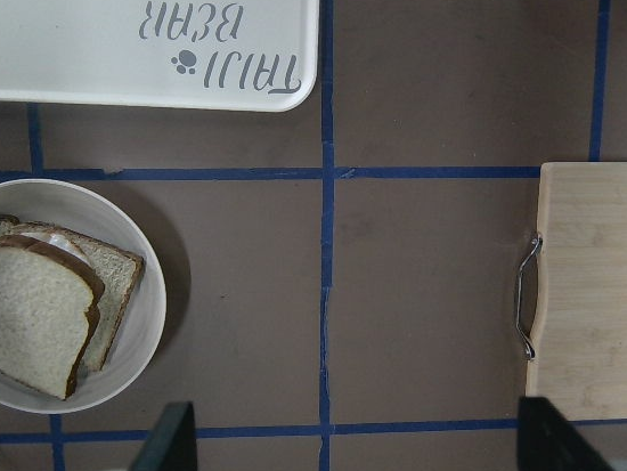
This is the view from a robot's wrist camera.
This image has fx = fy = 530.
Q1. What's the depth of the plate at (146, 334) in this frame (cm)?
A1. 45.9 centimetres or so.

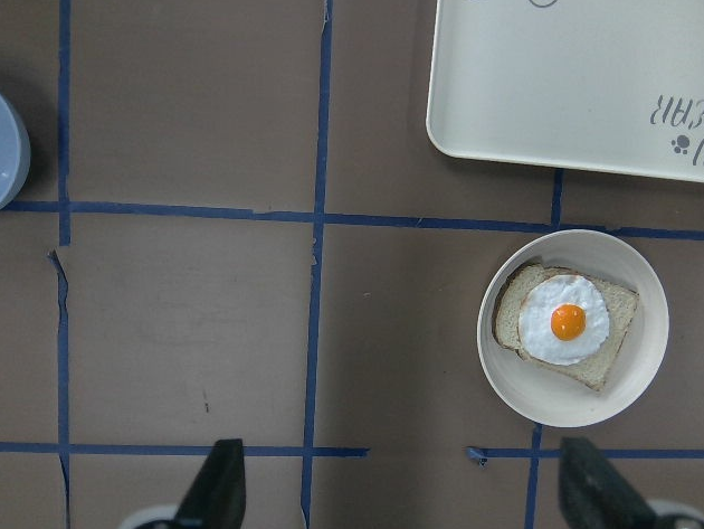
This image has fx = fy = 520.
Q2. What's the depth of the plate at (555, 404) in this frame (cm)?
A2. 53.3 centimetres or so.

